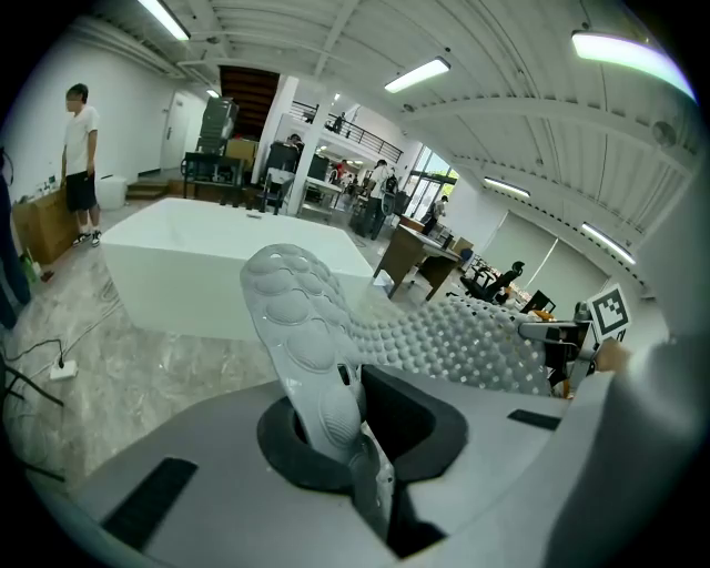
the depth at the point at <365, 305>? Tell me briefly.
It's about 5.4 feet away.
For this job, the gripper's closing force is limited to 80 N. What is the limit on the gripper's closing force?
The closing force is limited to 80 N.
What's nearer the camera in this picture, the point at <359, 132> or the point at <276, 133>? Tell me briefly.
That would be the point at <276, 133>.
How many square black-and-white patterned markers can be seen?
One
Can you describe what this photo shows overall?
A wide-angle view of a bright indoor workspace with white walls and a high white ceiling. A textured grey gripper finger fills the foreground, with a large white bathtub on the floor behind it. People, desks and chairs are spread around the room.
How far away from the viewer does the tub at <222, 260> sit? Tell me briefly.
Its depth is about 1.8 feet.
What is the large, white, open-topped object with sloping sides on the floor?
A bathtub
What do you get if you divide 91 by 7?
Dividing 91 by 7 gives 13.
